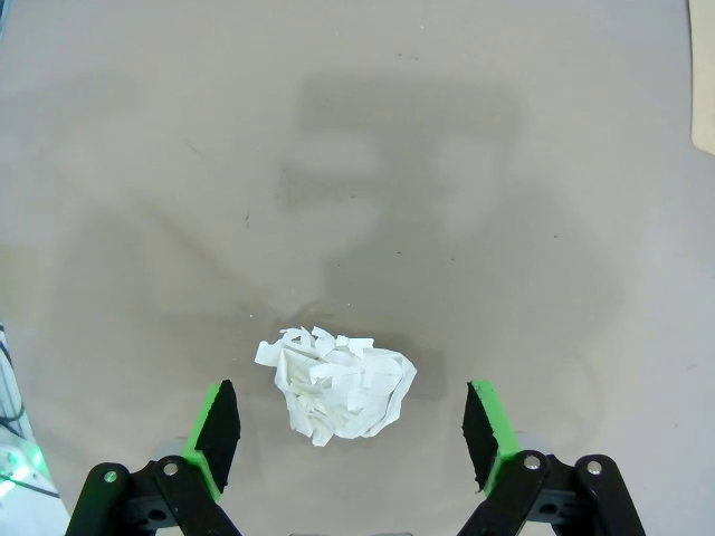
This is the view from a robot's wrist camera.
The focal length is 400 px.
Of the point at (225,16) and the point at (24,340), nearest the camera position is the point at (225,16).
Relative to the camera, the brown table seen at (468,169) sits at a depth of 13.6 centimetres.
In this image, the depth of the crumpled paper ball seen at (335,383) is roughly 12.8 centimetres.
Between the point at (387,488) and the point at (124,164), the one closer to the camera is the point at (124,164).
